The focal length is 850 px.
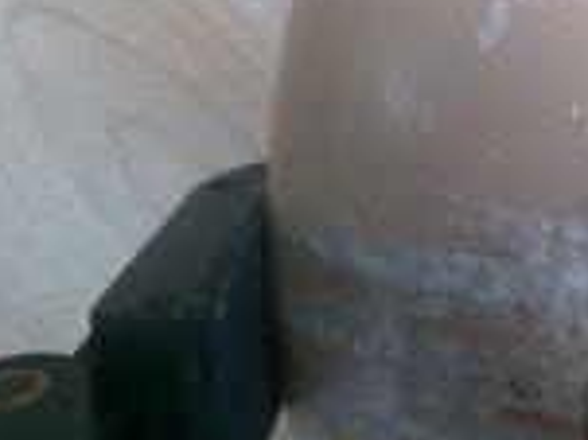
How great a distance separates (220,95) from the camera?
135 millimetres

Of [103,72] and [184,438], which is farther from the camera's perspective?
[103,72]

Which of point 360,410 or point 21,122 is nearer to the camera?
point 360,410

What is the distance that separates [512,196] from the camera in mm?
70

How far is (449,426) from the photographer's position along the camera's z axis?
0.08 meters

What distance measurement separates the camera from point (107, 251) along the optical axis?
5.72 inches

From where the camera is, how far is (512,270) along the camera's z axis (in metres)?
0.07

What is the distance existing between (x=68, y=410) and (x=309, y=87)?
1.33 inches

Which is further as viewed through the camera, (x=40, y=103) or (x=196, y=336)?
(x=40, y=103)

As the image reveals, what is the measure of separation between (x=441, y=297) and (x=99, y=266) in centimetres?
8.3

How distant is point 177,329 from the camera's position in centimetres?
7.2

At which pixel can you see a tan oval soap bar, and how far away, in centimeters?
(547, 118), 6.8 centimeters

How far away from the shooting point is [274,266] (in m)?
0.09

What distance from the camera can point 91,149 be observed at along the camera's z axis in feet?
0.46

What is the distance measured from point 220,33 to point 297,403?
0.06 m

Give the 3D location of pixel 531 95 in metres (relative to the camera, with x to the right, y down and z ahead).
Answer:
(0.020, -0.010, 0.068)

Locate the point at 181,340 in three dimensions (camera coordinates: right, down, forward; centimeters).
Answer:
(-0.9, 1.0, 7.3)

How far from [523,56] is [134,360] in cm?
4.1
